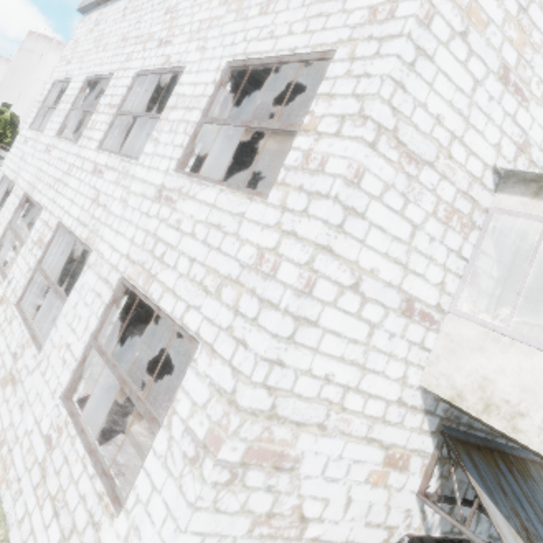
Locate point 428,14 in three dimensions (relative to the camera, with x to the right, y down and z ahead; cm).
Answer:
(178, -291, 558)

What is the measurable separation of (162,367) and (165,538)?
517 inches

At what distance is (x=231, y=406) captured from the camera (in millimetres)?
5652

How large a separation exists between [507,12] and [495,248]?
10.4ft

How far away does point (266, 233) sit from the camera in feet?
20.3

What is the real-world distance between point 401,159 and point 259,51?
3312 mm

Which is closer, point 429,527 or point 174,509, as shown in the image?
point 174,509

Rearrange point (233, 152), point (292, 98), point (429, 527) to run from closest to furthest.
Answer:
point (429, 527) < point (292, 98) < point (233, 152)

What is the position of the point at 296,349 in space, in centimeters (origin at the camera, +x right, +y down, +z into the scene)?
(26, 77, 579)

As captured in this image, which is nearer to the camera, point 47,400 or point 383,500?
point 383,500

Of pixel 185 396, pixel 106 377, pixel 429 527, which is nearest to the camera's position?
pixel 185 396

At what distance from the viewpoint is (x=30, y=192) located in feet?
49.5

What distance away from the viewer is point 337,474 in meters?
6.70

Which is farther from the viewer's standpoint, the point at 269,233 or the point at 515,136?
the point at 515,136

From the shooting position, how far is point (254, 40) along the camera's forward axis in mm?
8092

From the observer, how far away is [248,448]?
5.78 meters

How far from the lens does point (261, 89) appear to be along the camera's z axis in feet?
65.7

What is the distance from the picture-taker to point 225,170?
83.2 feet

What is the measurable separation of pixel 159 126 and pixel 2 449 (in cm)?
625

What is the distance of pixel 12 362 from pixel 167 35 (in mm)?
7665

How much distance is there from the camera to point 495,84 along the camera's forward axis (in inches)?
258

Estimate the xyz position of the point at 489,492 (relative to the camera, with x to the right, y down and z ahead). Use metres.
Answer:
(2.77, 2.73, 7.31)

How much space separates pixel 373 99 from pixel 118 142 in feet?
61.0
